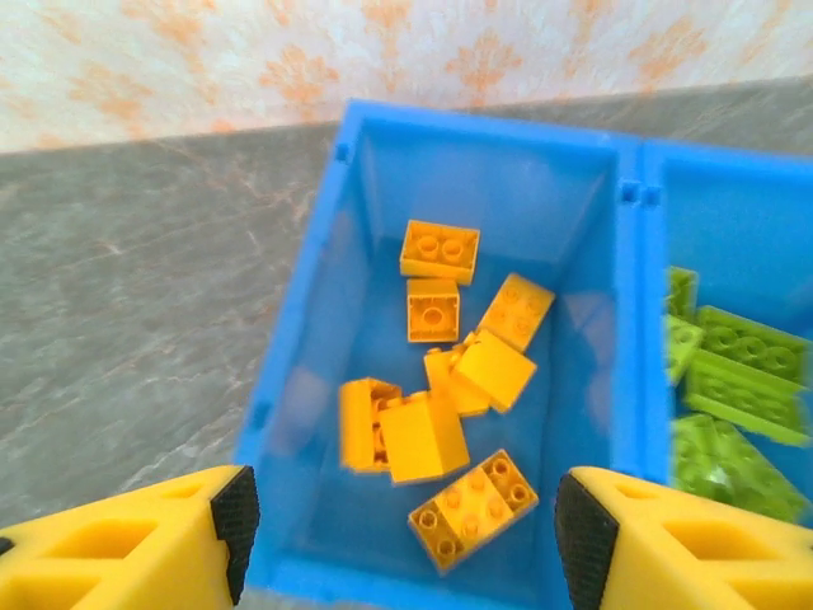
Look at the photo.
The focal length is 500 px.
### To get the lime-green lego at [757, 400] out of the picture by the longest sideways route, do I slide it left or right?
1: right 2: left
2

### To make more packing room between the gripper and the lime-green lego at [757, 400], which direction should the lime-green lego at [757, 400] be pushed, as seen from the camera, right or left?
1: left 2: right
2

